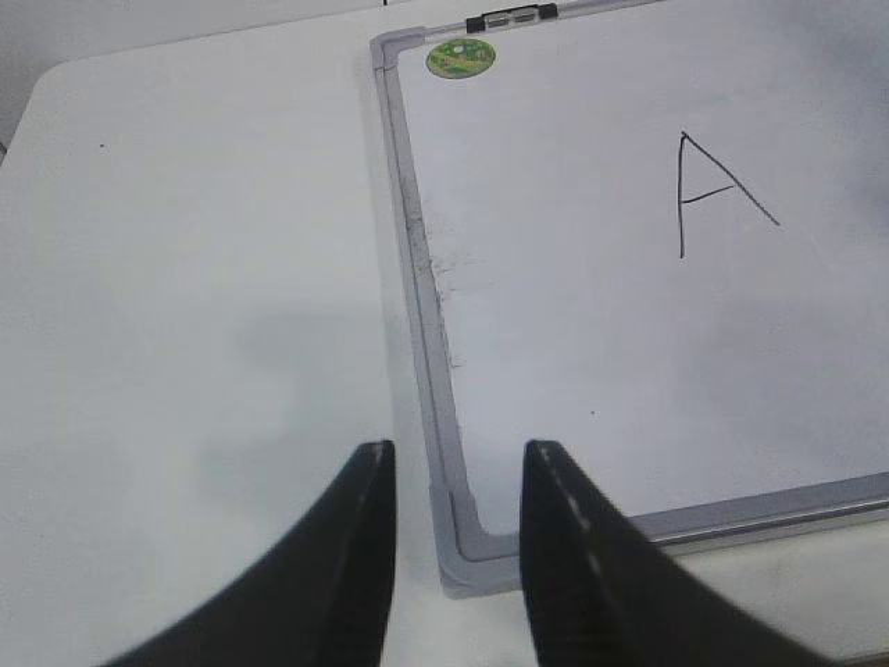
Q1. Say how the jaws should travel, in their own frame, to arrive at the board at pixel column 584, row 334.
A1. 0.071 metres right; 0.071 metres down; 0.239 metres forward

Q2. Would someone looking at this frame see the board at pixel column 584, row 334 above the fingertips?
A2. Yes

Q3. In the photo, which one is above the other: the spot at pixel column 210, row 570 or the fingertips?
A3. The fingertips

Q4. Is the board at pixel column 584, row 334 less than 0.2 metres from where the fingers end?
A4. No

